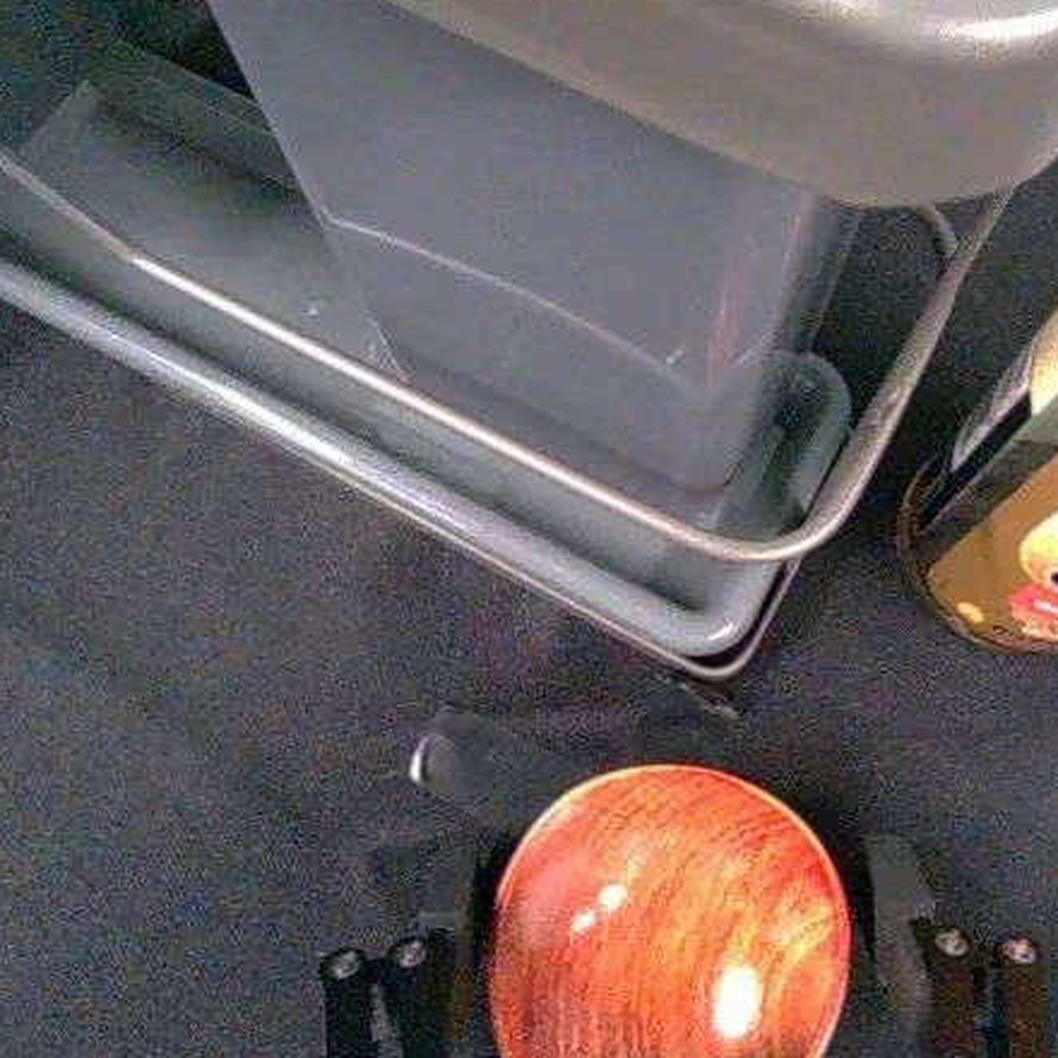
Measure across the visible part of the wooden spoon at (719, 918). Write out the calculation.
Real size ≈ 6.2 cm
Opposite edges: (494, 936), (846, 909)
Size in the image = √((846 - 494)² + (936 - 909)²) = 353 px
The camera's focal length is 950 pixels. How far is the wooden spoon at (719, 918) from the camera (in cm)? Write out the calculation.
Depth = focal length × real size / size in the image = 950 × 6.2 / 353 = 16.7 cm
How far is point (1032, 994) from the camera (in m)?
0.130
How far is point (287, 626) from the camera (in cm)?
19.9
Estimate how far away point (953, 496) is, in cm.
16.5
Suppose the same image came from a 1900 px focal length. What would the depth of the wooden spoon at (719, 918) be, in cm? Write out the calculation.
Depth = focal length × real size / size in the image = 1900 × 6.2 / 353 = 33.4 cm
